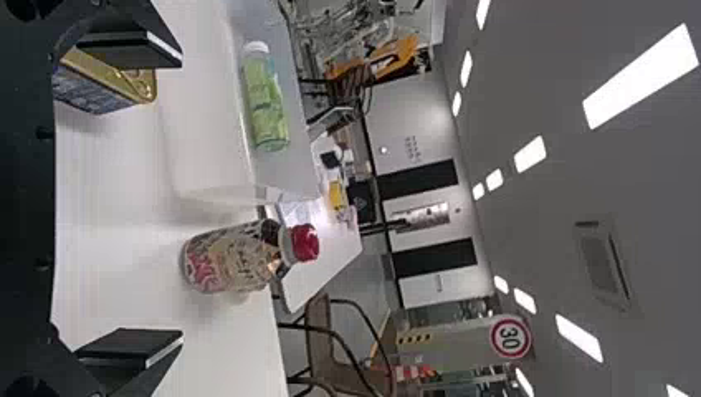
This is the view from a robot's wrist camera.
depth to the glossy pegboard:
No glossy pegboard in view.
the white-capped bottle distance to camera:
0.6 m.
